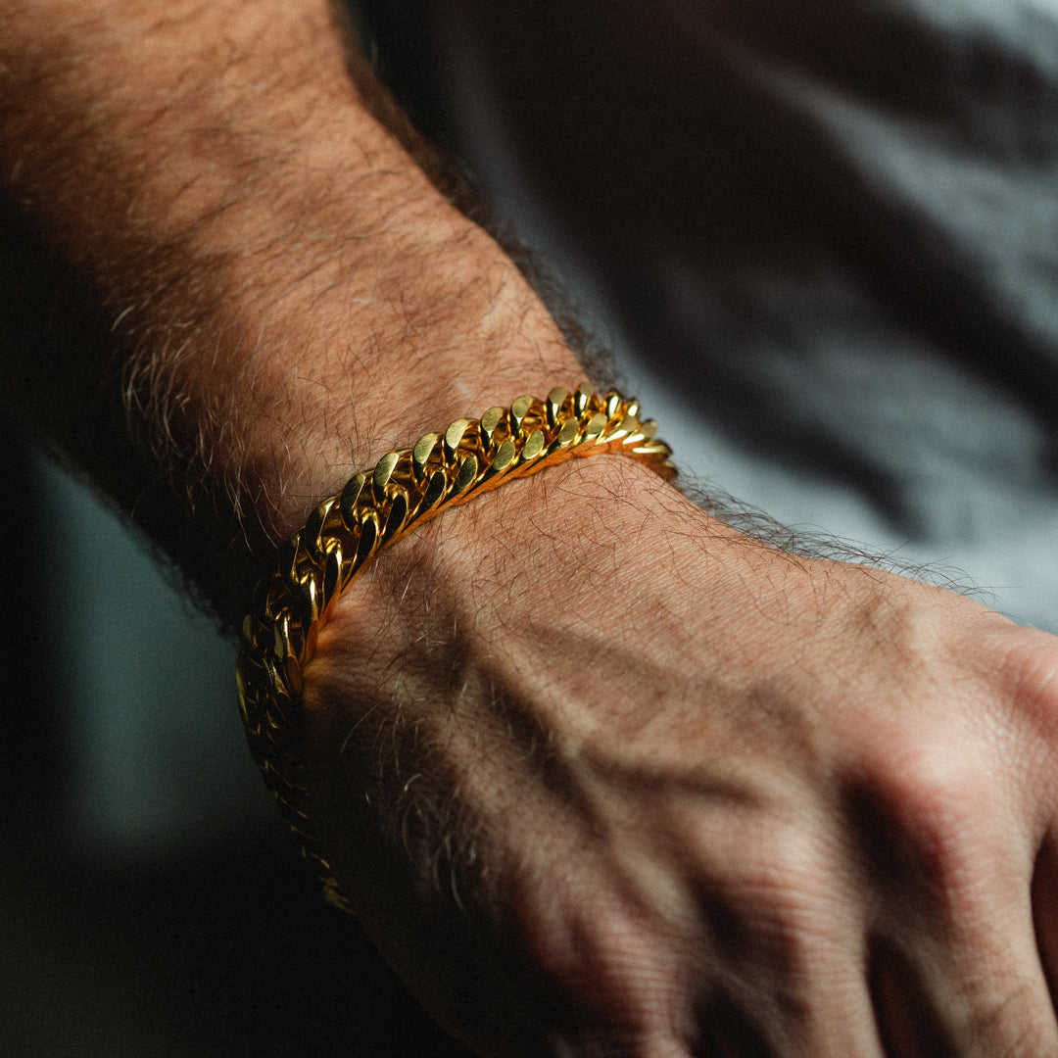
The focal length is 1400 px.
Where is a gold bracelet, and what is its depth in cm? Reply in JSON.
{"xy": [377, 528], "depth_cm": 18.0}
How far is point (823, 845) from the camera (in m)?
0.155
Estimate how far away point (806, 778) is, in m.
0.157
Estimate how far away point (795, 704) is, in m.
0.159
